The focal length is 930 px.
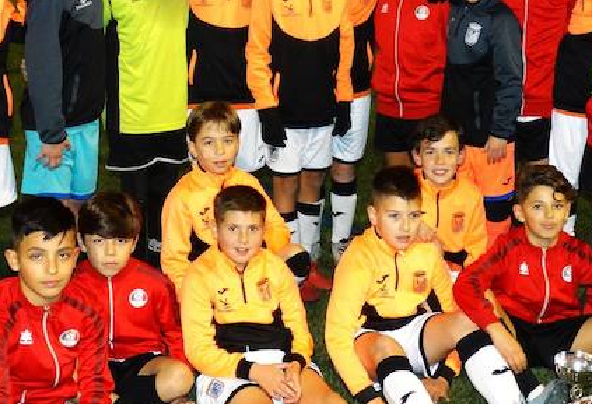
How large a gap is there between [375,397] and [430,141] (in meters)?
1.36

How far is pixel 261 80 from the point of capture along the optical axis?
531 cm

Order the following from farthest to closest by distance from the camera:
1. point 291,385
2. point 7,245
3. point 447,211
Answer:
1. point 7,245
2. point 447,211
3. point 291,385

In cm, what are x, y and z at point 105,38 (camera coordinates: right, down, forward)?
(-101, -87, 495)

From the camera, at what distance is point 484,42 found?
5145mm

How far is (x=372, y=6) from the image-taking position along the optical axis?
5697 millimetres

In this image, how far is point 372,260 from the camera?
13.7 ft

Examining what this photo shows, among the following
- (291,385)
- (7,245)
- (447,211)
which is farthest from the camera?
(7,245)

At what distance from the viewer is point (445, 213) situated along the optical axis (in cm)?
474

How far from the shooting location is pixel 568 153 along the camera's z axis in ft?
17.6

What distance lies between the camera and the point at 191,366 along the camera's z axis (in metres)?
4.00

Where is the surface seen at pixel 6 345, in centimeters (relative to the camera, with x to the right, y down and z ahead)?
(-105, 52, 341)

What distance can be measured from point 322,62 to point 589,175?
1631 mm

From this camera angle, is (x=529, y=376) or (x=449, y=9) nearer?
(x=529, y=376)

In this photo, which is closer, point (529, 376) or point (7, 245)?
point (529, 376)

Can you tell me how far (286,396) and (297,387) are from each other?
57 millimetres

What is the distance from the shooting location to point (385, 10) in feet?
18.3

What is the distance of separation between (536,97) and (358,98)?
106 centimetres

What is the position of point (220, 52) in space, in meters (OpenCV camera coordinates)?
(-0.43, -0.85, 5.31)

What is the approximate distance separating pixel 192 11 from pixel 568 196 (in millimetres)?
2359

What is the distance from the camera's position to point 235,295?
4.04 meters

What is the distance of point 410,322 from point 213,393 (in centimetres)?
97

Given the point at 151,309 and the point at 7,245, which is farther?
the point at 7,245
